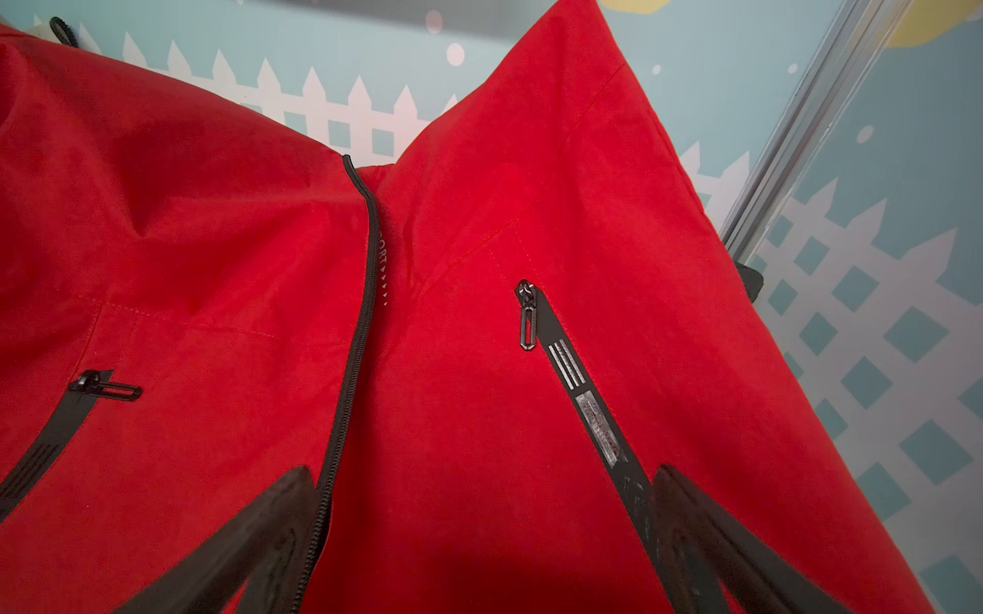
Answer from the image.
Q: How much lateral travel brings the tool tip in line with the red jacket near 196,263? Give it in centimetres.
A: Left: 18 centimeters
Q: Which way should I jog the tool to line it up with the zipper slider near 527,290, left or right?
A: Right
